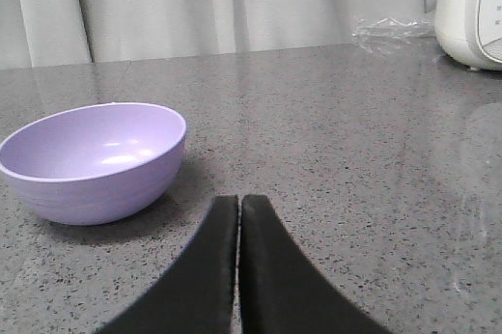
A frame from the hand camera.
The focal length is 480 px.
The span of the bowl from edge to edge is 0.11 meters.
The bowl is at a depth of 0.40 meters.
